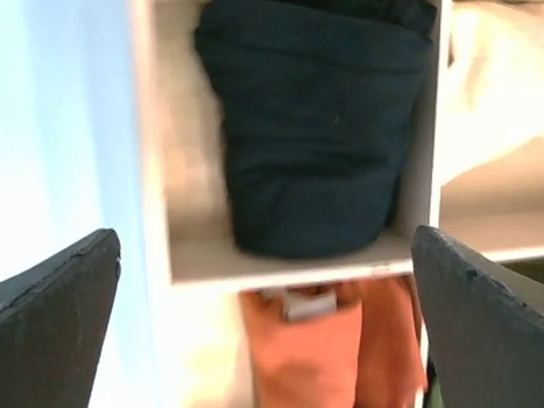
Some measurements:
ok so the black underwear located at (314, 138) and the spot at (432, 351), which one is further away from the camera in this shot the black underwear located at (314, 138)
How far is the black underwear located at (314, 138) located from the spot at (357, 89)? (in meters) 0.025 meters
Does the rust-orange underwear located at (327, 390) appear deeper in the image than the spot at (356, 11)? yes
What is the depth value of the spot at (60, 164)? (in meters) 0.226 meters
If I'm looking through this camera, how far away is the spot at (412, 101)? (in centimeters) 20.5 centimeters
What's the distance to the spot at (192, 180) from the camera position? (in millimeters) 238 millimeters
